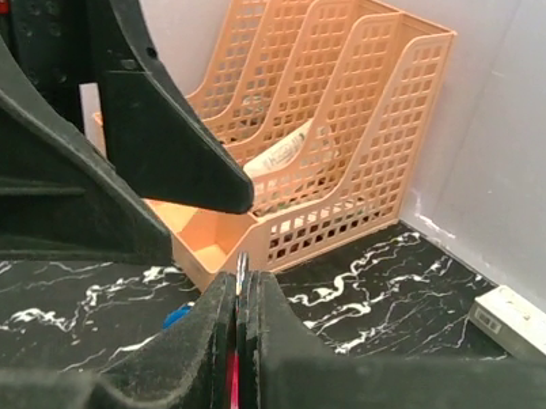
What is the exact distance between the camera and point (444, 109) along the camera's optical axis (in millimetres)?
713

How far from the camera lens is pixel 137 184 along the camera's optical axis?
0.240 metres

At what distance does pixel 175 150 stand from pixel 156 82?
0.096 feet

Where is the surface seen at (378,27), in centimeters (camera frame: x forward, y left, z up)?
(65.4, -12.8, 21.4)

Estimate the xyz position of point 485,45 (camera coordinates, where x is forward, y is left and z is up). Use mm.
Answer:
(649, -257, 192)

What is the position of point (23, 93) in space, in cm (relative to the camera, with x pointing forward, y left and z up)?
(17.0, 8.0, 3.6)

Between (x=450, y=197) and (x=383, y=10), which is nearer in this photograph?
(x=383, y=10)

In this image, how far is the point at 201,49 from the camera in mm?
862

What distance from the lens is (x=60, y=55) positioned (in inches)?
8.66

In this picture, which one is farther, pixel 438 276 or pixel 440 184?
pixel 440 184

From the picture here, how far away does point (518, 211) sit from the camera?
66.7 cm

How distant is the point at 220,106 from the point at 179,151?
0.662 m

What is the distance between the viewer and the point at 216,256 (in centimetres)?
66.0

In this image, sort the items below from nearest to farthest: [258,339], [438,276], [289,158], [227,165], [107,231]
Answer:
[258,339]
[107,231]
[227,165]
[438,276]
[289,158]

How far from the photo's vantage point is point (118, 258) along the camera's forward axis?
6.97 inches

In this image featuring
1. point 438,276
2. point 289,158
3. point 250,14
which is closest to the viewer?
point 438,276

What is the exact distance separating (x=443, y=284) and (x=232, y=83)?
1.479 ft

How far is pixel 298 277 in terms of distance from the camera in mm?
651

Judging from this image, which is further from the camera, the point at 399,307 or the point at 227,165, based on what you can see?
the point at 399,307

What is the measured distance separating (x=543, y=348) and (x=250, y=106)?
0.505 meters

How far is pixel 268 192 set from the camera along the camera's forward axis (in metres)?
0.693

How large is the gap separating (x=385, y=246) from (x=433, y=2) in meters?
0.321

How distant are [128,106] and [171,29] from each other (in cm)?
62.8
